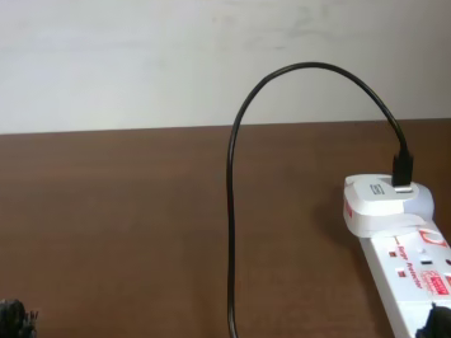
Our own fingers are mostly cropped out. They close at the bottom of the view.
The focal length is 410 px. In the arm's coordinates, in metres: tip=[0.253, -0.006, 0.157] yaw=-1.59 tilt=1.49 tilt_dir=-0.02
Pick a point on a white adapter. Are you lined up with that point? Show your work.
White adapter: pixel (380, 200)
Spot straight below the gripper: below the image
Error right in the image ≈ 0.124 m
Error up in the image ≈ 0.231 m
Image right, in the arm's axes = (cos(yaw), sin(yaw)) = (cos(-1.59), sin(-1.59)) = (-0.019, -1.000)
Image up, in the arm's axes = (-sin(yaw), cos(yaw)) = (1.000, -0.019)
Move = error right × image right + error up × image up = 0.124 × (-0.019, -1.000) + 0.231 × (1.000, -0.019) = (0.229, -0.128) m
New position = tip + move = (0.253, -0.006) + (0.229, -0.128) = (0.482, -0.134) m
Distance to move = √(0.229² + (-0.128)²) = 0.262 m
Lined up (within 0.02 m)? 0.262 ≥ 0.02, so no
